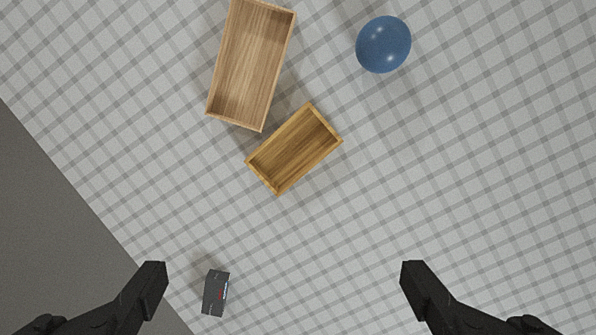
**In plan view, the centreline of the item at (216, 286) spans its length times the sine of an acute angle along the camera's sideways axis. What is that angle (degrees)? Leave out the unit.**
9

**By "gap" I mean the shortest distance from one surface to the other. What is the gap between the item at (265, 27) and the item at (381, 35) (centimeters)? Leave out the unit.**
7

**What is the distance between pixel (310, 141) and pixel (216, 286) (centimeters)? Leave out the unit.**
24

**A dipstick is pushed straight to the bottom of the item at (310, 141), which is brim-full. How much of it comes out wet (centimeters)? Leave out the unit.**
2

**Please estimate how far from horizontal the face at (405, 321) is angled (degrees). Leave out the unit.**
0

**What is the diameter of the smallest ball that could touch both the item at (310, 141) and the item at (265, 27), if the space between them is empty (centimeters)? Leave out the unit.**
1

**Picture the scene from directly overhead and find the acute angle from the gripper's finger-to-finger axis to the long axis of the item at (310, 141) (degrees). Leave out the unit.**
42

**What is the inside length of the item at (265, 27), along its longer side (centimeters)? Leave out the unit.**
13

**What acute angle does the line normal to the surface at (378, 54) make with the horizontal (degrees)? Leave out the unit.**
60

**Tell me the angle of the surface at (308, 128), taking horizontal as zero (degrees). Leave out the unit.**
0

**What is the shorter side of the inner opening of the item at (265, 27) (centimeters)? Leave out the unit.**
7

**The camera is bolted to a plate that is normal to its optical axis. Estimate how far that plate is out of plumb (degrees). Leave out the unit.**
76

